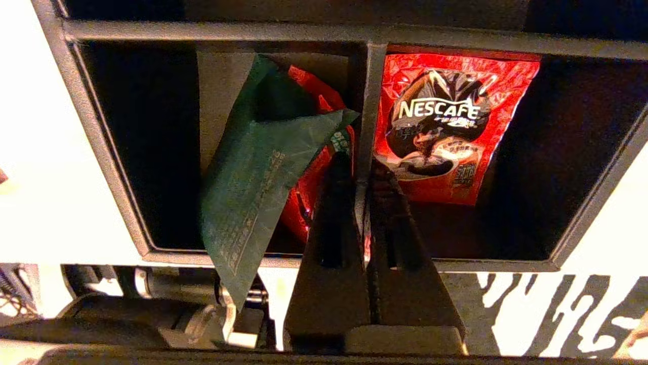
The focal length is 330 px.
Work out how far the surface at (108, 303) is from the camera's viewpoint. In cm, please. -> That's 41.8 centimetres.
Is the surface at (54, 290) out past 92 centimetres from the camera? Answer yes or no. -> No
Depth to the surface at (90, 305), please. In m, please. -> 0.412 metres or so.
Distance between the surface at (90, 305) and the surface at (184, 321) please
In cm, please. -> Approximately 12.8 centimetres.
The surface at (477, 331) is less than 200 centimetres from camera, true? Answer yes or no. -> Yes
